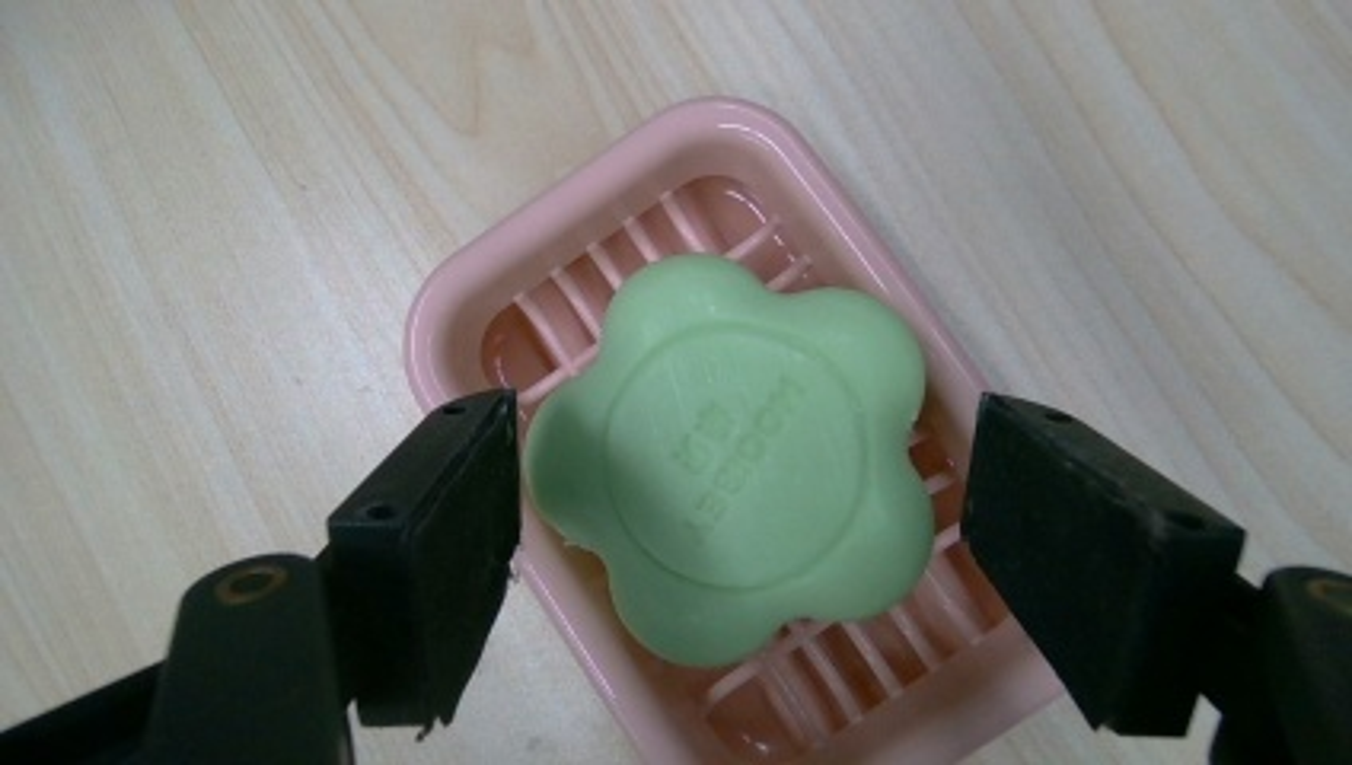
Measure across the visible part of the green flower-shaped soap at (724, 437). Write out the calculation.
Real size ≈ 6.0 cm
Opposite edges: (716, 261), (735, 659)
Size in the image = √((735 − 716)² + (659 − 261)²) = 398 px
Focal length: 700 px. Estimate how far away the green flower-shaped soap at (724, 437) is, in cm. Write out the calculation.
Distance = focal length × real size / size in the image = 700 × 6.0 / 398 = 10.6 cm
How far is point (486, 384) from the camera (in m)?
0.133
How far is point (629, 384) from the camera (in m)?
0.104
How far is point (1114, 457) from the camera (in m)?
0.075
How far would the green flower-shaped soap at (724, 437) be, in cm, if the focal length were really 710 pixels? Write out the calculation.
Distance = focal length × real size / size in the image = 710 × 6.0 / 398 = 10.7 cm
